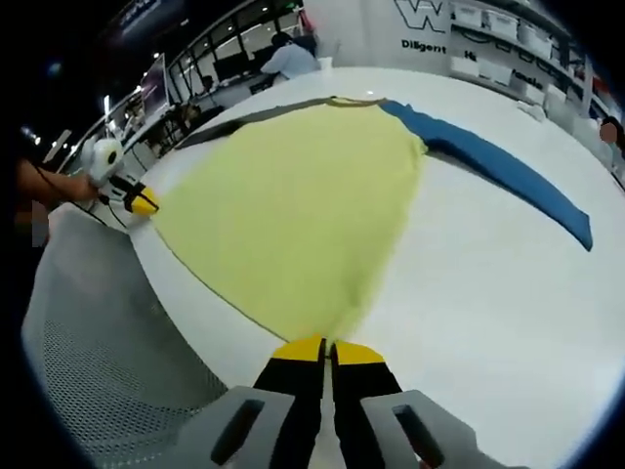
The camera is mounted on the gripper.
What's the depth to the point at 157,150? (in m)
2.326
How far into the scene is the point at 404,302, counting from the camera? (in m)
0.128
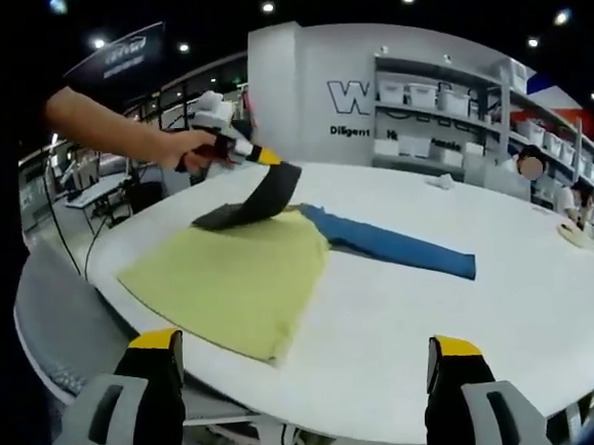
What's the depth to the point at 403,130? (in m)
2.278
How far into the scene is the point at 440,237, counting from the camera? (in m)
0.419
